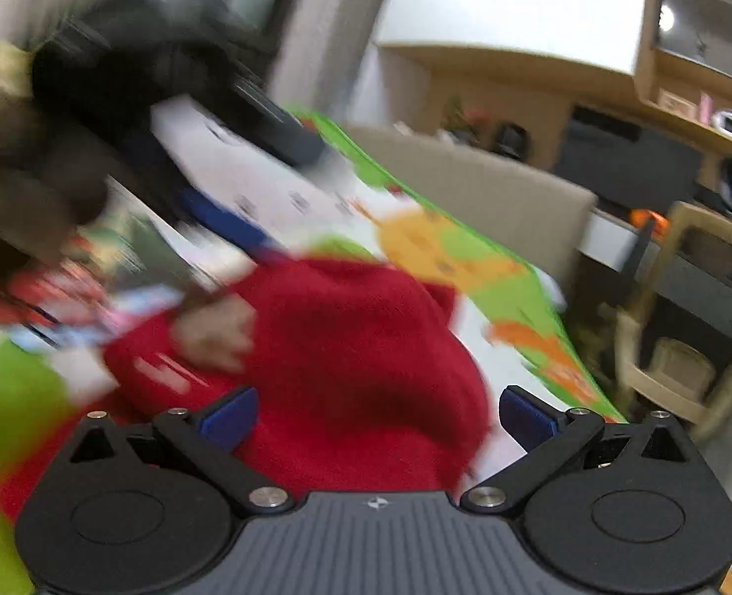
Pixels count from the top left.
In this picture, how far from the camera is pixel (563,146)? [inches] 57.3 inches
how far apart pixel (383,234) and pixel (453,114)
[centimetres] 132.9 centimetres
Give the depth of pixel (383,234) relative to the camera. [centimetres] 70.0 centimetres
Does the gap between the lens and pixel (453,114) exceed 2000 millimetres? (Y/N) N
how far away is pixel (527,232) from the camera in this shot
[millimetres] 1250 millimetres
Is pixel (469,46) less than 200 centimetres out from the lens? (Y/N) Y
